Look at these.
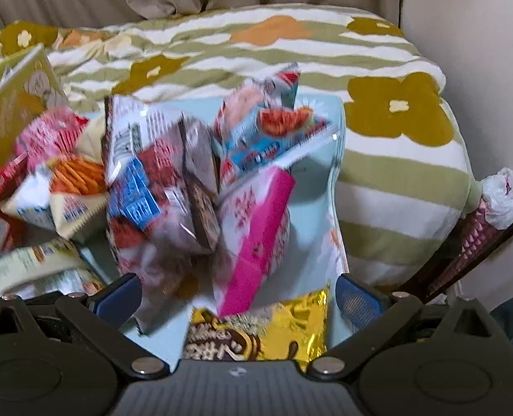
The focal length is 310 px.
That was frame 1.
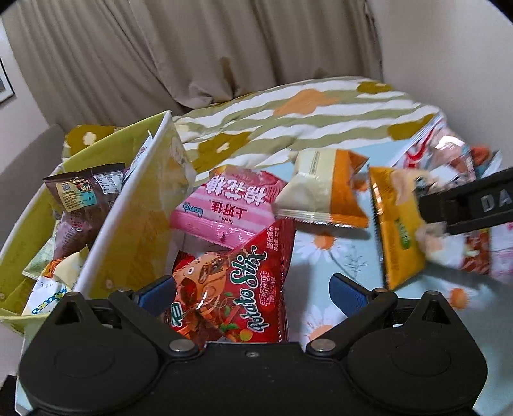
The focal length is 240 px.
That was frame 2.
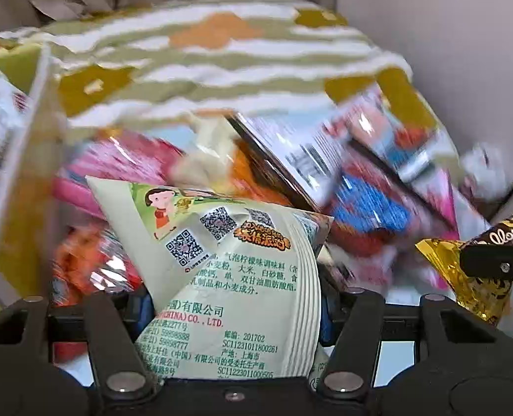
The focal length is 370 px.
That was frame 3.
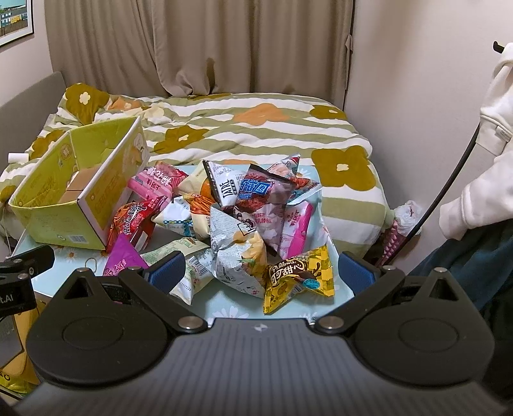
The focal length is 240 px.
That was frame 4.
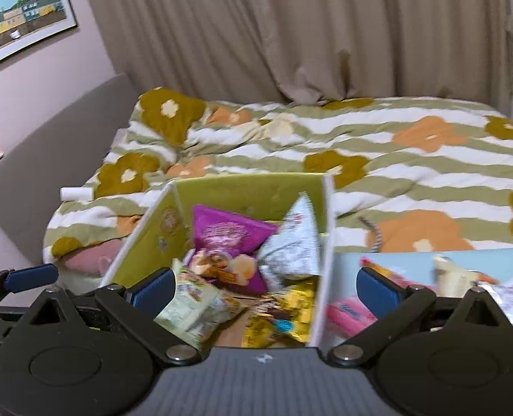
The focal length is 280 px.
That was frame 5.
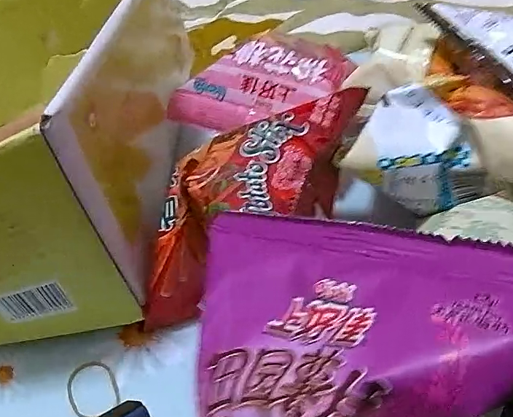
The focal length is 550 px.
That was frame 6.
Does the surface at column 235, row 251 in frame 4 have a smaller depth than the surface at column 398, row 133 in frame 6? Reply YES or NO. NO
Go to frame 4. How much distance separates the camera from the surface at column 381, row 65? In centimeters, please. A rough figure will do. 93 centimetres
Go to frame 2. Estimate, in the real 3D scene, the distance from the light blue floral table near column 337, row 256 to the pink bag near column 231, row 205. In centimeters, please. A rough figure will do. 11 centimetres
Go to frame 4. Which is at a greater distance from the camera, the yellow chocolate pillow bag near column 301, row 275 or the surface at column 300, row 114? the surface at column 300, row 114
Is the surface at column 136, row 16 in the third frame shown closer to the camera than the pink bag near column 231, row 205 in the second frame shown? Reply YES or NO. NO
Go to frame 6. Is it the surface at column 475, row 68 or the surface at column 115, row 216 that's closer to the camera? the surface at column 115, row 216
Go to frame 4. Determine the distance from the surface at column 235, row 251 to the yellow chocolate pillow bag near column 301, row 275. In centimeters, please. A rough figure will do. 9 centimetres
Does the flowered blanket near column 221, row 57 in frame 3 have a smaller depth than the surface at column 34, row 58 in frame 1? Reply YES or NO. NO
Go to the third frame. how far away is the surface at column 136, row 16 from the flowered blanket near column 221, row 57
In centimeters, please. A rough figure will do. 37 centimetres
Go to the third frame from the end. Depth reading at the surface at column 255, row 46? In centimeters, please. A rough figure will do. 126 centimetres
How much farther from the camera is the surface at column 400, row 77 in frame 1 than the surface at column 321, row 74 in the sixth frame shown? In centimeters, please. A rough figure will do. 32 centimetres
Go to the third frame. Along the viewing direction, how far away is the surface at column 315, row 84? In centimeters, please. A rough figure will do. 81 centimetres
